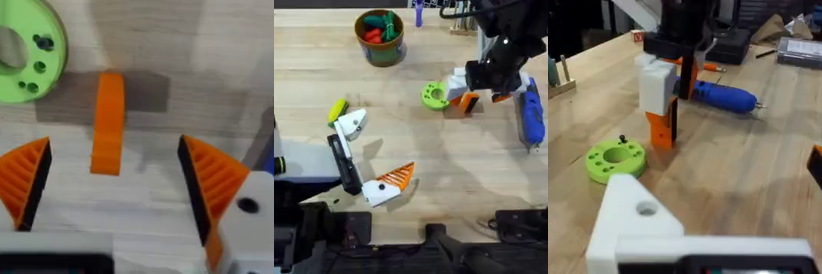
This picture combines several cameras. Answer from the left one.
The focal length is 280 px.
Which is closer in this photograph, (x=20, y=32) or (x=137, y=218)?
(x=20, y=32)

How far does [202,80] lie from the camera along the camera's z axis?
246 millimetres

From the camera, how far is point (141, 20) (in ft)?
0.710

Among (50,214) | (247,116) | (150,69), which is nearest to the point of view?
(150,69)

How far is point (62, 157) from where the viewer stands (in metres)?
0.279

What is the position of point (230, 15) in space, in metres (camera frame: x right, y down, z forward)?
(0.071, -0.093, 0.220)

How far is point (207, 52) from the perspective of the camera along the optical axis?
0.234 meters

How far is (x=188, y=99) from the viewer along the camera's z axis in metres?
0.254

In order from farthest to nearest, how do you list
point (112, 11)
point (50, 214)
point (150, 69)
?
point (50, 214)
point (150, 69)
point (112, 11)

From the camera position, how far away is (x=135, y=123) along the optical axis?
263 mm

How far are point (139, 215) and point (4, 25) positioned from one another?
0.242 m

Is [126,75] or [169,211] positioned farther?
[169,211]

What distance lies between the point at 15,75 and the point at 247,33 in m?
0.186

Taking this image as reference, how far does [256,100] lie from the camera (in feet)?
0.852

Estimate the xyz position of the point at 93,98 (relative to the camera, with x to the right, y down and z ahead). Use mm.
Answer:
(-39, -35, 247)

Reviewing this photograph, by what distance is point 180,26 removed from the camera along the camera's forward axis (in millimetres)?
221

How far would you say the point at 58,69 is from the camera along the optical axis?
8.40 inches

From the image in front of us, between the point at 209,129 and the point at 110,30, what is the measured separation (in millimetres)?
130

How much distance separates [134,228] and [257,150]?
164mm

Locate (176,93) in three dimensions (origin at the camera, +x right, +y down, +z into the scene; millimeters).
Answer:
(35, -39, 250)

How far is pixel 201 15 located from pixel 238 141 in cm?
12.7

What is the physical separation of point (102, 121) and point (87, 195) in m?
0.146

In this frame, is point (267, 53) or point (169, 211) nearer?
point (267, 53)
